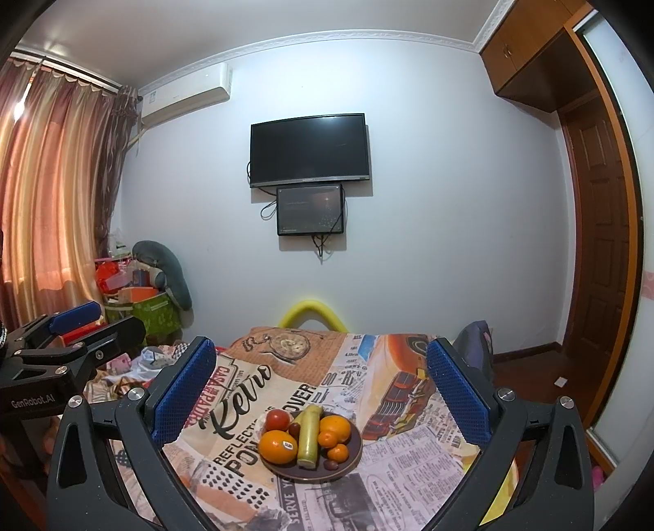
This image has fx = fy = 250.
Can you tell how far pixel 194,83 is from the camera? Answer: Approx. 1.32 m.
What distance is the printed newspaper-style cloth at 393,449 from the camera at? Answer: Approx. 0.37 m.
Range to pixel 384,426? Answer: Approx. 0.44 m.
Please tell me the depth of the red tomato at 277,419 as seen from the camera. Answer: Approx. 0.40 m.
How far back from the lens is the long yellow-green fruit at 309,437? Answer: Approx. 0.37 m.
Give me the depth of pixel 313,207. Answer: Approx. 1.42 m.
